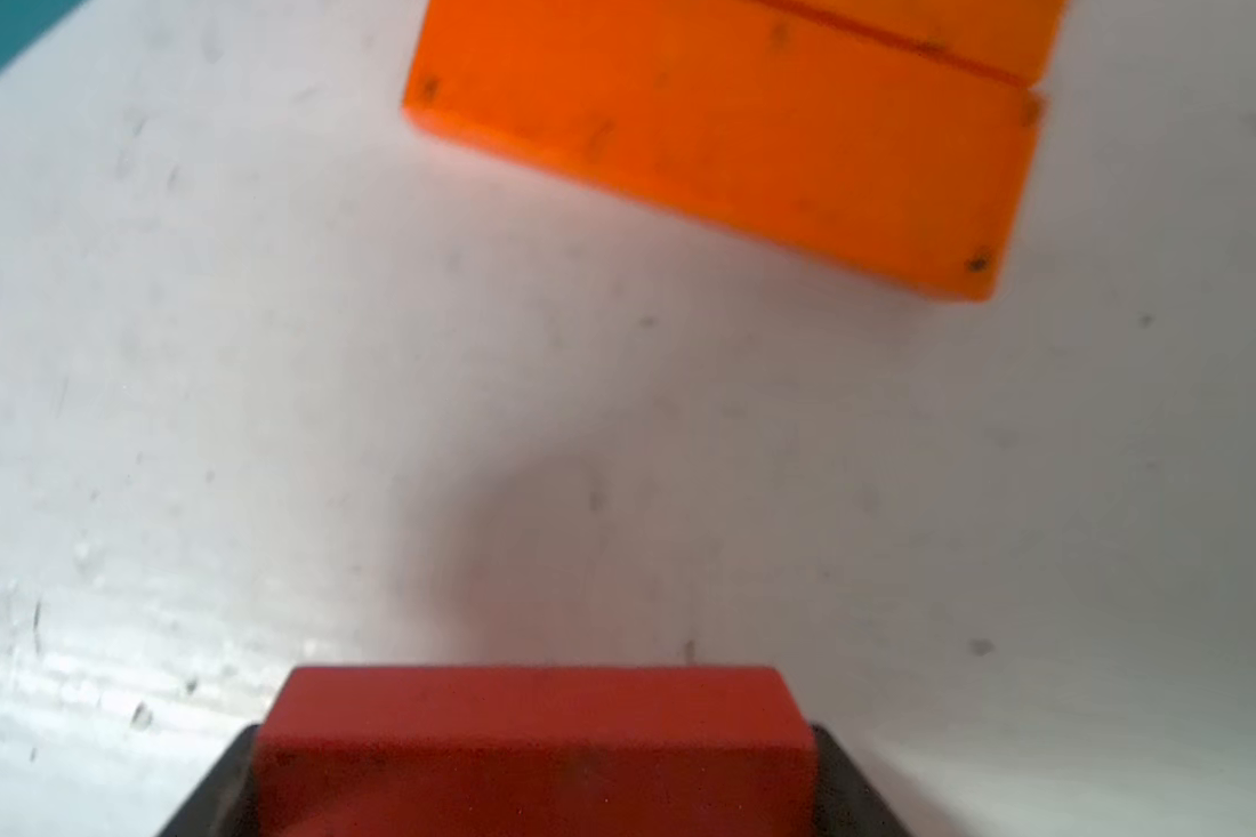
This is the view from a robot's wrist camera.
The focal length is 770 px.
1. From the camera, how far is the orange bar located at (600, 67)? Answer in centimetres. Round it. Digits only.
11
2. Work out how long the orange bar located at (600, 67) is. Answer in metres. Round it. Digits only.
0.09
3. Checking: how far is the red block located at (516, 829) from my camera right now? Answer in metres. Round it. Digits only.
0.08
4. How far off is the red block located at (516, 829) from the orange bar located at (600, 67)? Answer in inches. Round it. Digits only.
4
